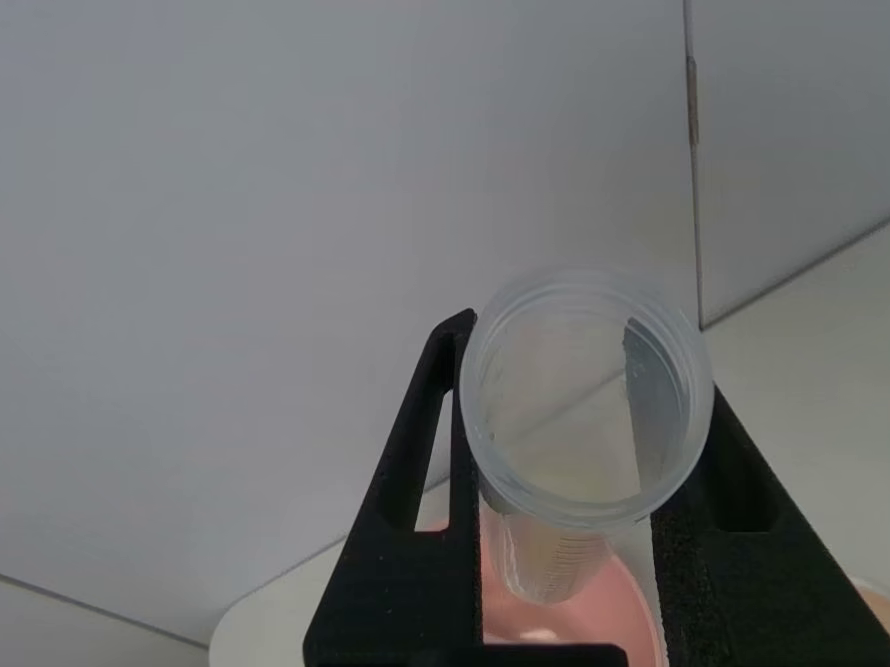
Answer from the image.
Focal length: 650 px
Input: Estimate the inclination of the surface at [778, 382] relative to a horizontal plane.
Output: ~0°.
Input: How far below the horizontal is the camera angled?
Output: ~49°.
